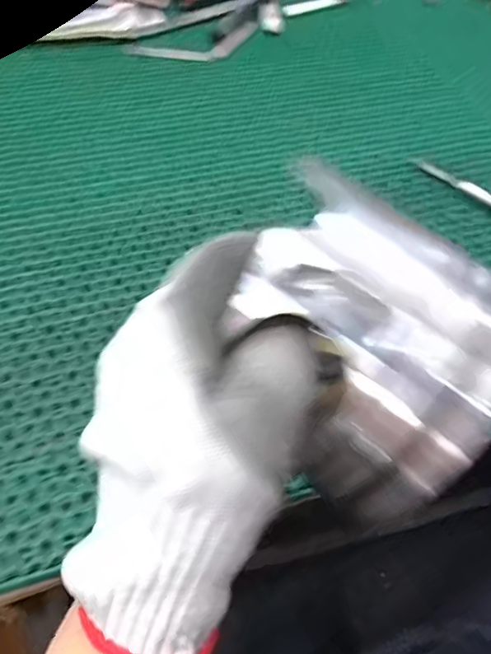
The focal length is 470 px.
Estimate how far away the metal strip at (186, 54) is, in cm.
55.7
